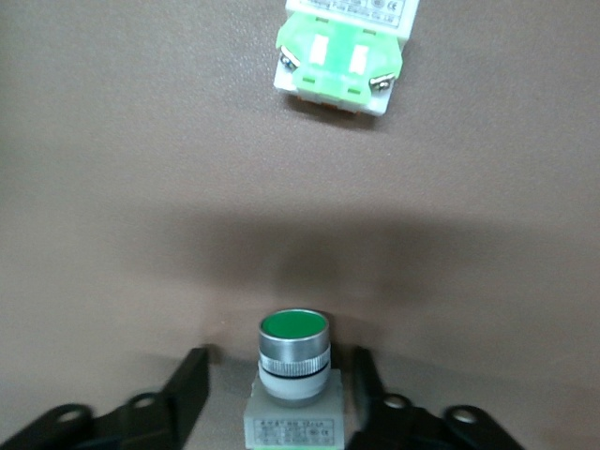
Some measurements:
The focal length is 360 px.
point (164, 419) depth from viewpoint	4.0 inches
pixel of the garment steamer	not in view
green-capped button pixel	(293, 328)
